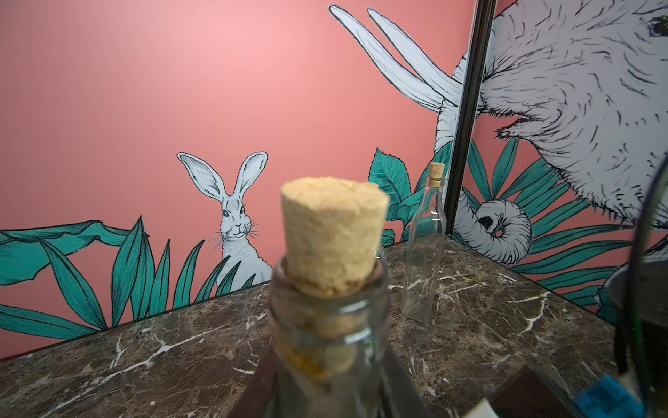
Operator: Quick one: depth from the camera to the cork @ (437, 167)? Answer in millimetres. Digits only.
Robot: 373
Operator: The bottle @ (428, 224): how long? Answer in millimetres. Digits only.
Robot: 274
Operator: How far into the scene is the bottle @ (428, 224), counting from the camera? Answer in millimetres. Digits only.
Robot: 385
